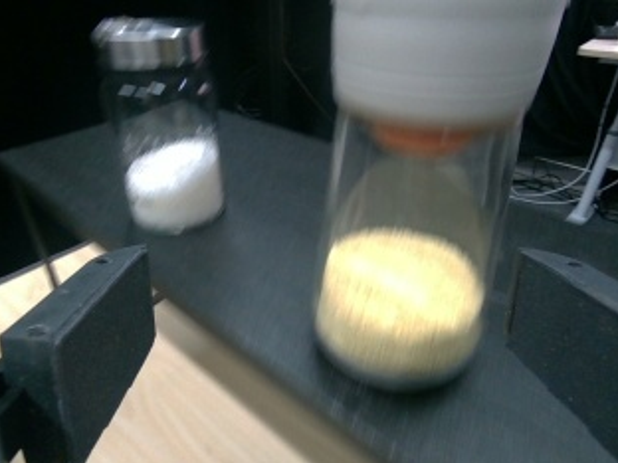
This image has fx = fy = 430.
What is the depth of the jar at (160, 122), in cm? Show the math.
Physical size ≈ 5.0 cm
Opposite edges: (113, 129), (214, 116)
Size in pixels = sqrt((214 - 113)^2 + (129 - 116)^2) = 102 px
Depth = focal length * physical size / size in pixels = 430 * 5.0 / 102 = 21.1 cm
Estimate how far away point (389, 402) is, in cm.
14.6
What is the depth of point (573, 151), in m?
1.901
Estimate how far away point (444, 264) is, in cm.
13.0
